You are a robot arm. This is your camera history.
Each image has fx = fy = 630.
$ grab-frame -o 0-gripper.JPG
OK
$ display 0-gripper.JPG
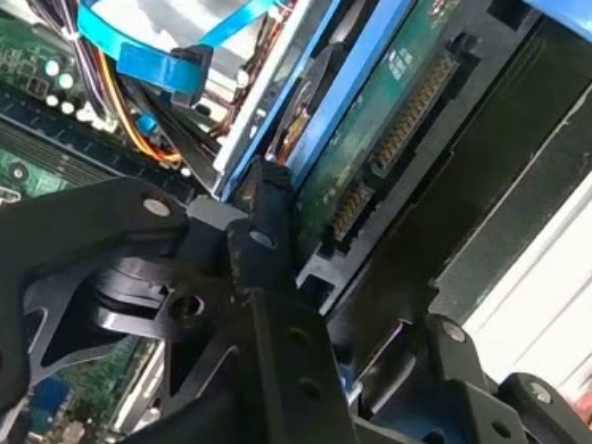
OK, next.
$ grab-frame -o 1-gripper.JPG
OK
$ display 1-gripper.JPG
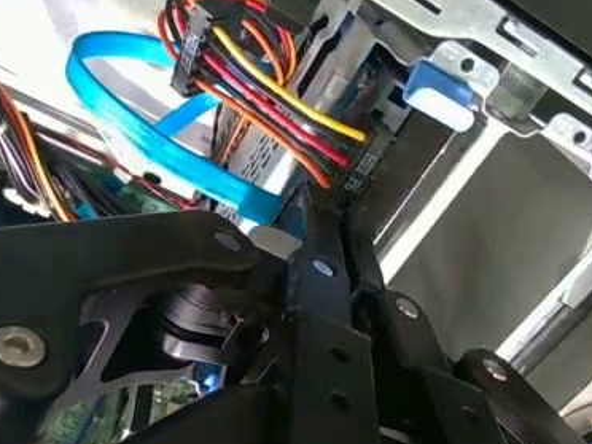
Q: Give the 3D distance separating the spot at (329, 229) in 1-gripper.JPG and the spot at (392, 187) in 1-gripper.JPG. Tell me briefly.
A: Looks like 3.5 centimeters.
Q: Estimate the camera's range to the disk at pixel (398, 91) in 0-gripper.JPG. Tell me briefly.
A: Maybe 12.2 centimeters.
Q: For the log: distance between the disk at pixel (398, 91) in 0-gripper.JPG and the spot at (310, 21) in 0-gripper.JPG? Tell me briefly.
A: Roughly 9.8 centimeters.
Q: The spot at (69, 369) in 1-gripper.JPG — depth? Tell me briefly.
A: About 7.1 centimeters from the camera.
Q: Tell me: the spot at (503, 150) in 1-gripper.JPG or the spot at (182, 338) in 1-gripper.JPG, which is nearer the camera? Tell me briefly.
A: The spot at (182, 338) in 1-gripper.JPG, it seems.
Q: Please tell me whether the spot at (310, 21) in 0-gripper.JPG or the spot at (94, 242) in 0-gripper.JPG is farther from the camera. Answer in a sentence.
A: The spot at (310, 21) in 0-gripper.JPG lies farther out.
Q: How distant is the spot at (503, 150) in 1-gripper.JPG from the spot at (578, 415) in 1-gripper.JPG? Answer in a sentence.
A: That's roughly 26.7 centimeters.
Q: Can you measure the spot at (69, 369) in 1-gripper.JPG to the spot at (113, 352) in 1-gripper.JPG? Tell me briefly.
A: approx 3.1 centimeters
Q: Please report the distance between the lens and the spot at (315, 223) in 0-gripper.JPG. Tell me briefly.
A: 13.3 centimeters or so.
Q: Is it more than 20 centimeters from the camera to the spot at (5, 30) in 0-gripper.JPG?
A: yes
